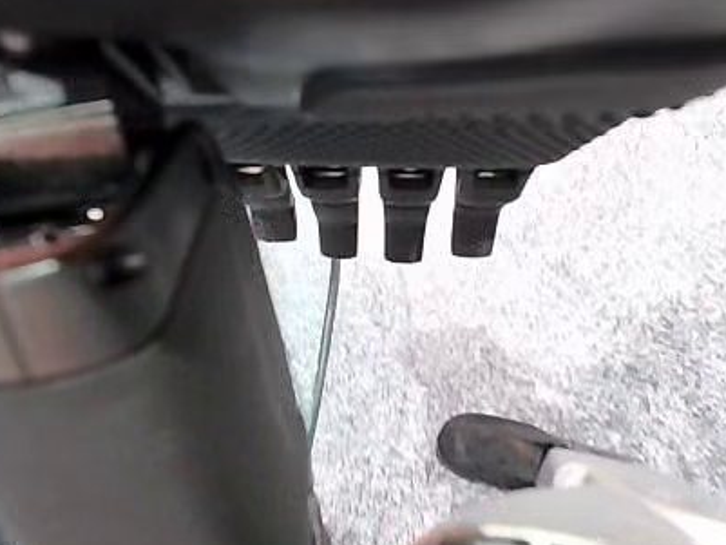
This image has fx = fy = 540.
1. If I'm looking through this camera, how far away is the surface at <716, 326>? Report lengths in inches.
Somewhere near 21.6 in.
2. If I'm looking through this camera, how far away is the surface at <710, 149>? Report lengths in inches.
Somewhere near 23.2 in.
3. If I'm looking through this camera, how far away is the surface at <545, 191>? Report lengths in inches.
Somewhere near 24.5 in.
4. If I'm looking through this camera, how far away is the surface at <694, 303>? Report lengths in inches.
Somewhere near 22.0 in.
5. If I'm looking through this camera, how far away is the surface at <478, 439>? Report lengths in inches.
Somewhere near 22.3 in.
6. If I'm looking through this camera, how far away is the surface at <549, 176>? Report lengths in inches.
Somewhere near 24.6 in.
